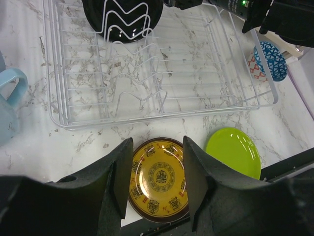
Input: In gripper-forward terms, how far away is the light-blue mug located at 7,106 from the tips?
Output: Around 8.5 centimetres.
Input: Left/right offset of the light-blue mug located at 7,106 with respect to the end effector?
Output: Left: 19.0 centimetres.
